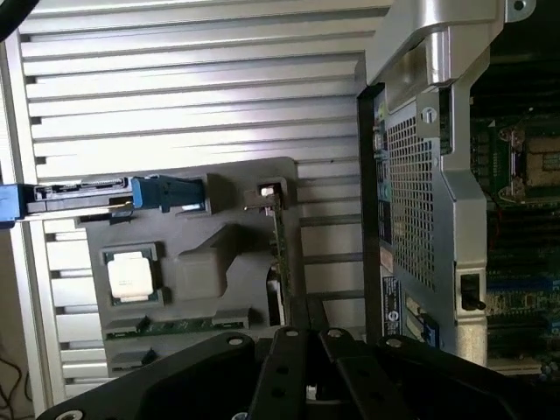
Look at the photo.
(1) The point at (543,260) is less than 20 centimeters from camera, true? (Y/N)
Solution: N
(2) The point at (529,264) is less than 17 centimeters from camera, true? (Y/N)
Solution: N
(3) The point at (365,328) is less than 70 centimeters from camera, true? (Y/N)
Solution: Y
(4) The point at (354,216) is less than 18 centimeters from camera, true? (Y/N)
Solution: N
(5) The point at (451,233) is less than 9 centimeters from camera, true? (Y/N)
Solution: N
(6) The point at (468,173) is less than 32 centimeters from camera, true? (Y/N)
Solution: Y
